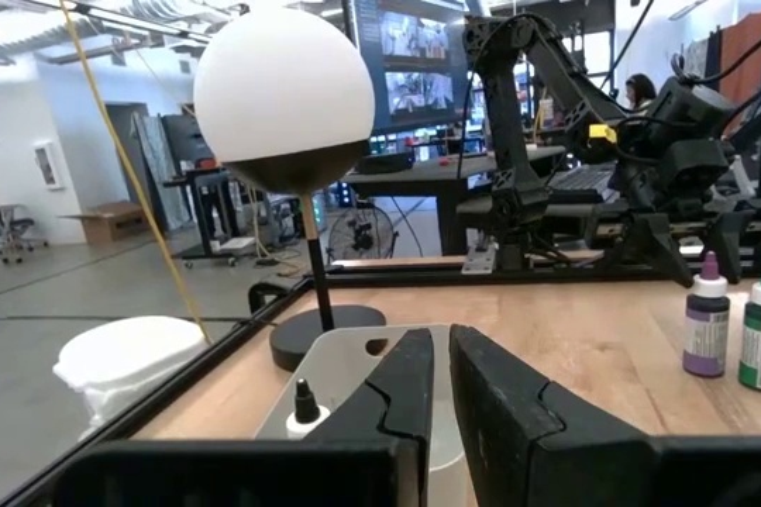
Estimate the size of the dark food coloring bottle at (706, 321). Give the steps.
True span: about 11.7 cm
Edge pixels: (703, 375), (710, 252)
Apparent span = sqrt((710 - 703)^2 + (375 - 252)^2) = 123 px
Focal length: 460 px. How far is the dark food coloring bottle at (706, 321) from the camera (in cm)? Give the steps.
Depth = focal length * true span / apparent span = 460 * 11.7 / 123 = 43.8 cm
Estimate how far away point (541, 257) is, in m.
0.773
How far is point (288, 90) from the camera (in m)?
0.446
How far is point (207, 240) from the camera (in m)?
4.650
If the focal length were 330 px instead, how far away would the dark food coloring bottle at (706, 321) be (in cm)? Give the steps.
Depth = focal length * true span / apparent span = 330 * 11.7 / 123 = 31.4 cm
